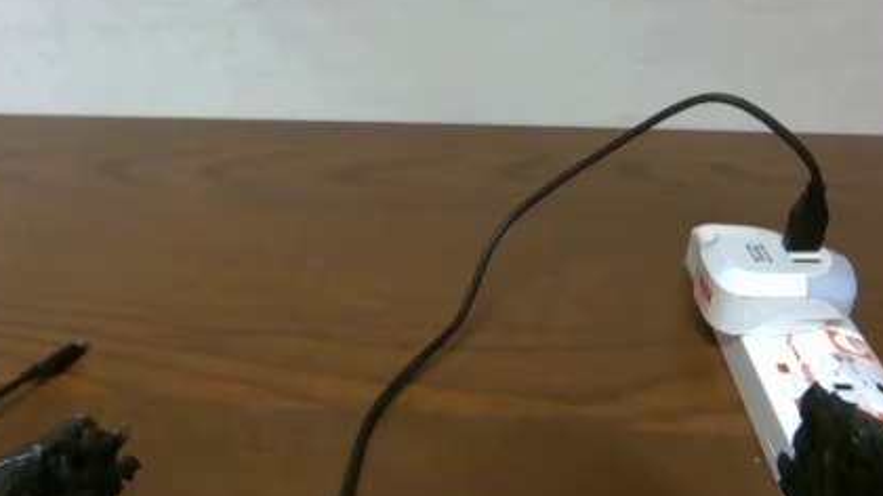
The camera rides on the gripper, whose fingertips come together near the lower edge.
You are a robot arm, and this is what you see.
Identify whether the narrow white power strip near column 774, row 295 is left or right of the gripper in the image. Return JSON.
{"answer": "right"}
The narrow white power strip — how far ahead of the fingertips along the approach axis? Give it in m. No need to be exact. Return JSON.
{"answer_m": 0.20}
